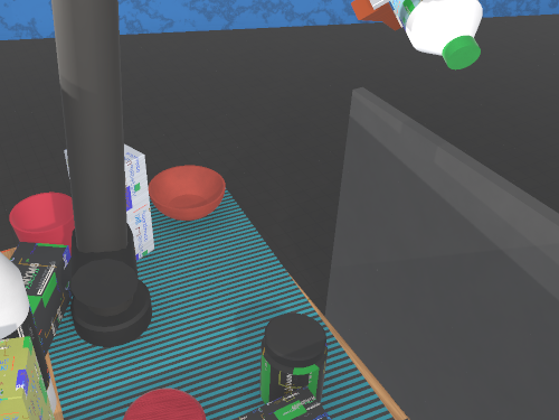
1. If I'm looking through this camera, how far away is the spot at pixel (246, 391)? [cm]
68.0
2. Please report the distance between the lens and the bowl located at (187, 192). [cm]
96.0
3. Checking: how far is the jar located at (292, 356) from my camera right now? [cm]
60.1
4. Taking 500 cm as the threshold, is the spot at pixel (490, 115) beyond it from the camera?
no
